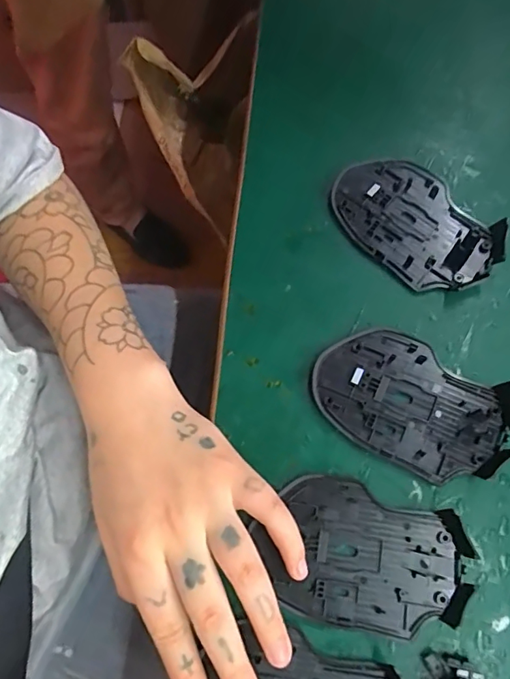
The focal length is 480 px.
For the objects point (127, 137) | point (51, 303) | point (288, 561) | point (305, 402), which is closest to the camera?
point (288, 561)

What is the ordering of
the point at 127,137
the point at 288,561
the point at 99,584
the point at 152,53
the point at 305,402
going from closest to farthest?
the point at 288,561
the point at 305,402
the point at 99,584
the point at 152,53
the point at 127,137

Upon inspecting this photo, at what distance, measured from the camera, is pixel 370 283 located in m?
0.310

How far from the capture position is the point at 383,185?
1.083ft

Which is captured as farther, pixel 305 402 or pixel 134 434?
pixel 305 402

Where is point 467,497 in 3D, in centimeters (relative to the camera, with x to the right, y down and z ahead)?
(11.9, 8.9, 25.8)

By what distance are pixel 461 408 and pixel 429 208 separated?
0.454ft

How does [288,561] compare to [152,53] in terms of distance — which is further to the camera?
[152,53]

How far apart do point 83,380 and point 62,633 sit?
0.728 feet

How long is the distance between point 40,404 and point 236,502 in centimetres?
17.2

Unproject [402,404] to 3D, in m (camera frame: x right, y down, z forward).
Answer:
(0.088, 0.039, 0.278)

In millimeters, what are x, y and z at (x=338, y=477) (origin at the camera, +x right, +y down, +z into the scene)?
(48, 79, 266)

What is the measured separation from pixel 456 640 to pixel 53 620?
275 millimetres

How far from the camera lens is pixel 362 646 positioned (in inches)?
9.30

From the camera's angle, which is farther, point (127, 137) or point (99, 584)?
point (127, 137)

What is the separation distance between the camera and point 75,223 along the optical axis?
343 millimetres

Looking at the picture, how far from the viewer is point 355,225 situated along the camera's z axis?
1.058 feet

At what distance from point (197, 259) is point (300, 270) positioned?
86.1 cm

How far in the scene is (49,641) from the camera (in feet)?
1.142

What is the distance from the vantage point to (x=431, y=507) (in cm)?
25.7

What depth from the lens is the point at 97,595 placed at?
37.0 centimetres

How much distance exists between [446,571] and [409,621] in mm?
33

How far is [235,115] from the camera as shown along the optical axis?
0.595 metres
